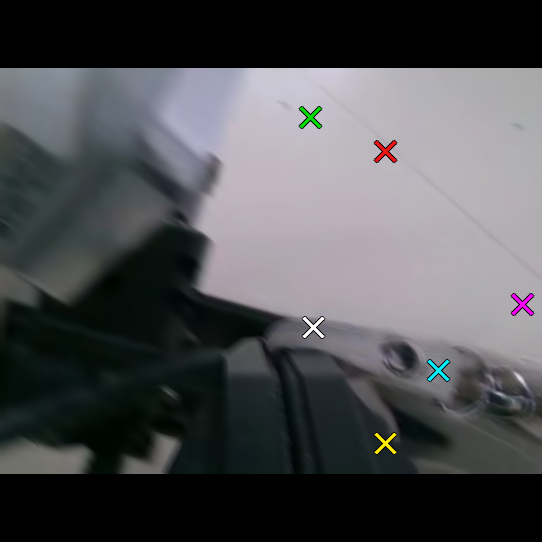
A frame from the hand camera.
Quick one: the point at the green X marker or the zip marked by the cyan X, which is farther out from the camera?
The point at the green X marker
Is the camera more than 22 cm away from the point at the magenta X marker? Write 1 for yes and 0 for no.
1
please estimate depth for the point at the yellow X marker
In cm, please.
6.8 cm
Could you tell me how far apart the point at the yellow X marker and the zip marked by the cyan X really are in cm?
3.5 cm
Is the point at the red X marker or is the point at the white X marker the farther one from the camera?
The point at the red X marker
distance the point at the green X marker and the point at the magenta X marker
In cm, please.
23.9 cm
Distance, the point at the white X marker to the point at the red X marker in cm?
34.8 cm
